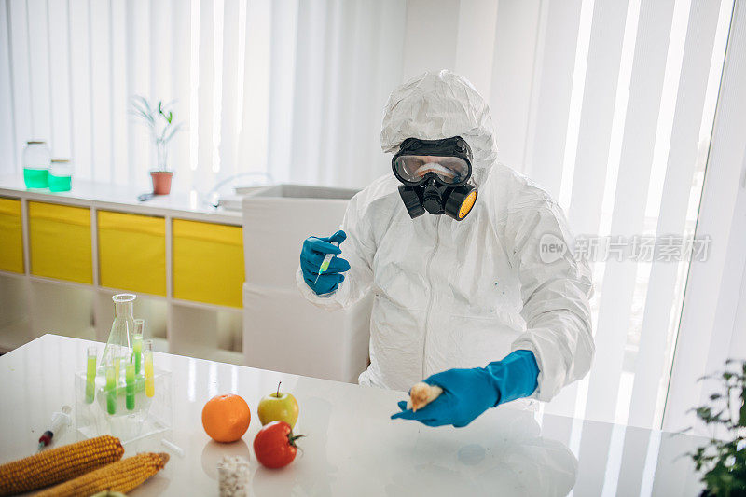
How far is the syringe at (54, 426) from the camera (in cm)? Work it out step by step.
Endpoints: (71, 408), (37, 447)
Actual span ~ 10.3 cm
Apparent span = sqrt((71 - 37)**2 + (447 - 408)**2) = 52 px
Focal length ~ 580 px
Depth = focal length * actual span / apparent span = 580 * 10.3 / 52 = 114.9 cm
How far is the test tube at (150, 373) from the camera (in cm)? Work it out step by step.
Endpoints: (147, 341), (150, 398)
Actual span ~ 11.1 cm
Apparent span = sqrt((150 - 147)**2 + (398 - 341)**2) = 57 px
Depth = focal length * actual span / apparent span = 580 * 11.1 / 57 = 112.9 cm
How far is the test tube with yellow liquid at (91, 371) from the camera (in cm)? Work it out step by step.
Endpoints: (92, 346), (89, 404)
Actual span ~ 11.1 cm
Apparent span = sqrt((92 - 89)**2 + (404 - 346)**2) = 58 px
Depth = focal length * actual span / apparent span = 580 * 11.1 / 58 = 111.0 cm
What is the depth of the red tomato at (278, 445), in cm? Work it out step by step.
Endpoints: (255, 436), (304, 436)
Actual span ~ 8.9 cm
Apparent span = 304 - 255 = 49 px
Depth = focal length * actual span / apparent span = 580 * 8.9 / 49 = 105.3 cm
